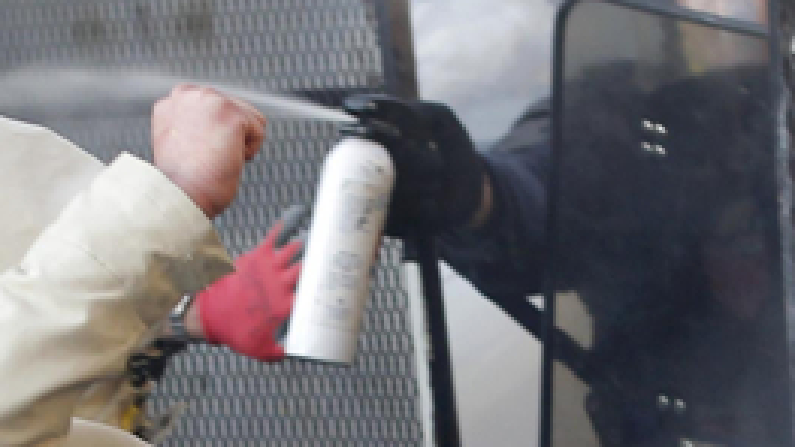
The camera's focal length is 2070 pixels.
Edge to edge, how wide is the white spray canister at [340, 252]?
=> 0.08 m
Teleop here, how wide is the black glove at [424, 164] so I can set the jaws?
=> 0.12 m
If I drew a straight line from the black glove at [424, 164] to the white spray canister at [340, 252], how long would it be?
=> 0.28 m
